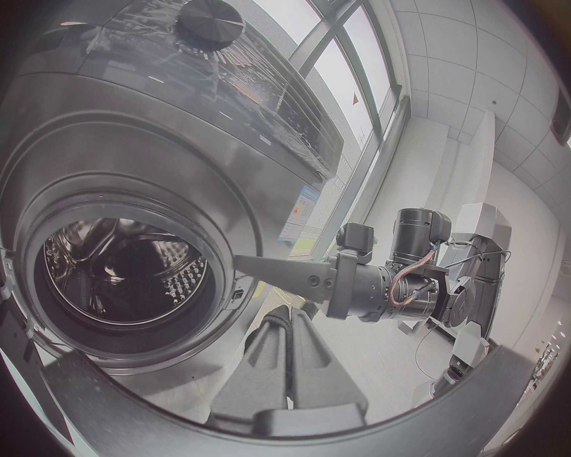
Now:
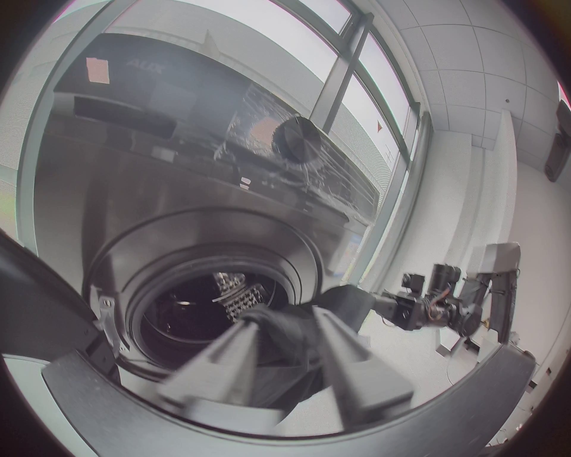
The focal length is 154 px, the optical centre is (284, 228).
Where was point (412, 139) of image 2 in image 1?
[387, 120]
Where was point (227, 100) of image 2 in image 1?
out of view
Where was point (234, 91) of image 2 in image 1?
out of view
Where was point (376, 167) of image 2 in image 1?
[346, 141]
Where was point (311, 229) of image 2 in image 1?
[229, 157]
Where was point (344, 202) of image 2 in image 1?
[284, 125]
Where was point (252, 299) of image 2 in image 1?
[194, 273]
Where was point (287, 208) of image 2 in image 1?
[181, 113]
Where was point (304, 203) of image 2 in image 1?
[211, 109]
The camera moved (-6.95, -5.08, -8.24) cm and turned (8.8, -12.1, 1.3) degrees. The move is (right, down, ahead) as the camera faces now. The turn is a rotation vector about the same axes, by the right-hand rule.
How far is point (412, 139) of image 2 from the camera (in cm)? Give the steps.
In image 1: (387, 120)
Lens distortion: too large to triangulate
Depth by eye ≈ 156.6 cm
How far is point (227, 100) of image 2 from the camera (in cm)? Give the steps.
In image 1: out of view, so can't triangulate
Depth by eye ≈ 11.9 cm
